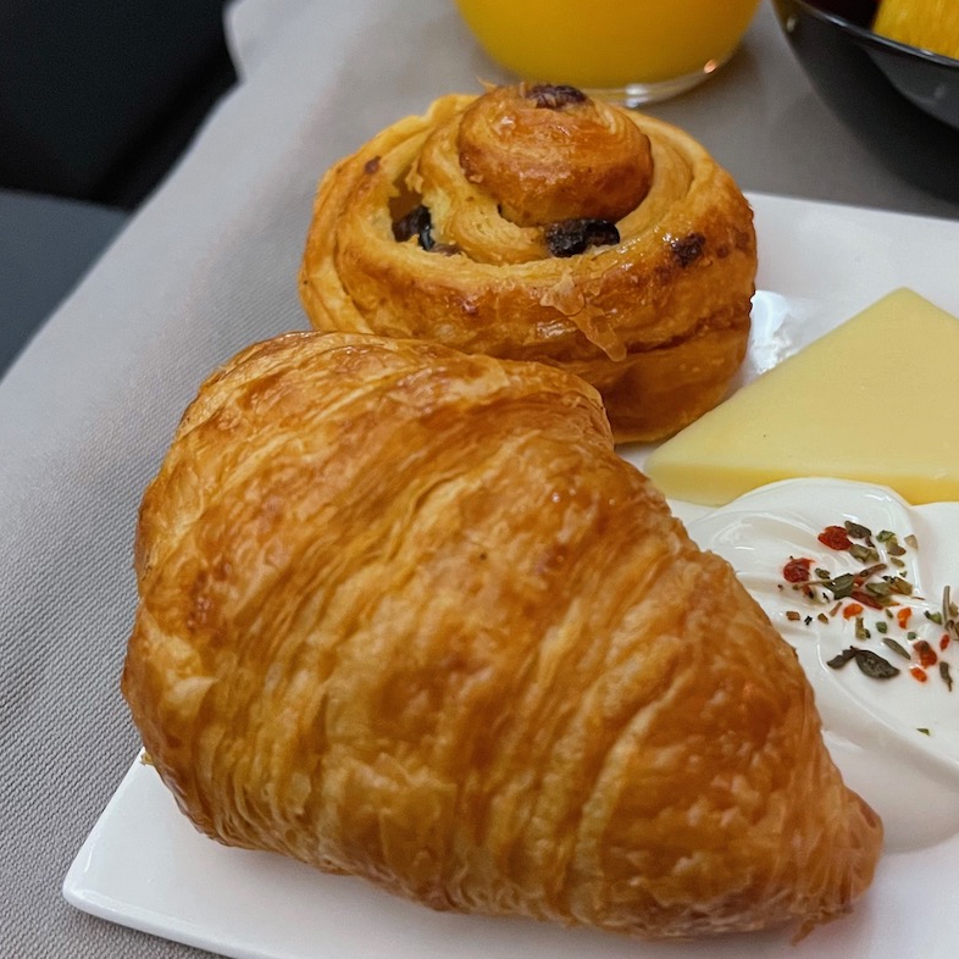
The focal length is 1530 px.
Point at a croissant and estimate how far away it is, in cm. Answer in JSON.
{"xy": [469, 652], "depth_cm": 16.7}
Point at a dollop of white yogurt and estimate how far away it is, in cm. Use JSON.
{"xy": [915, 648], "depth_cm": 19.5}
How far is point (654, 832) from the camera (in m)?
0.17
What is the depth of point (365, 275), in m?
0.23
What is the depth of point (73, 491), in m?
0.24
